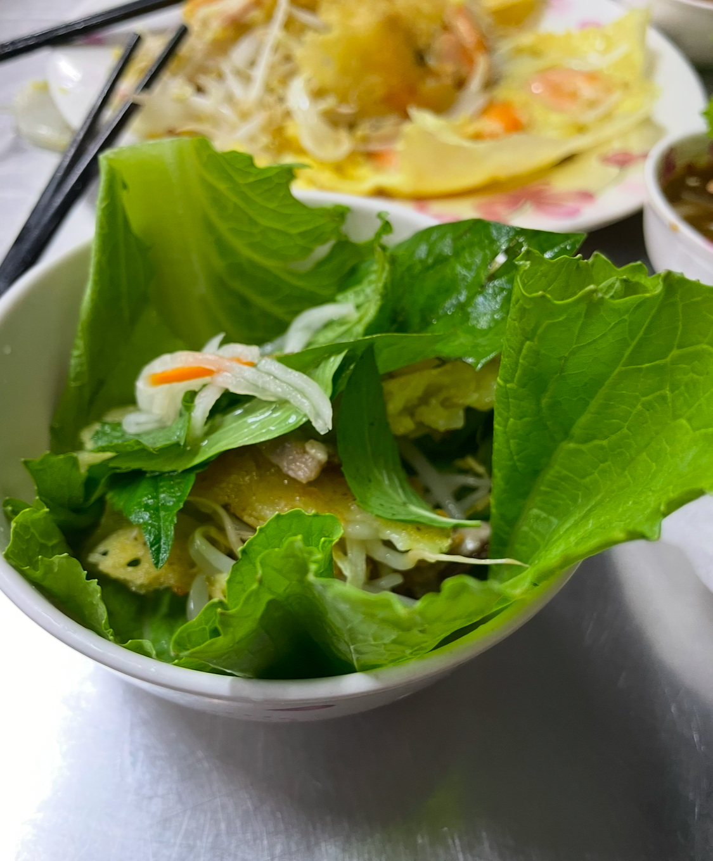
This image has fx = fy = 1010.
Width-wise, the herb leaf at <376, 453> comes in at 0.5 in.
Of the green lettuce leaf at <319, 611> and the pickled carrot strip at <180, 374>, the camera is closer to the green lettuce leaf.
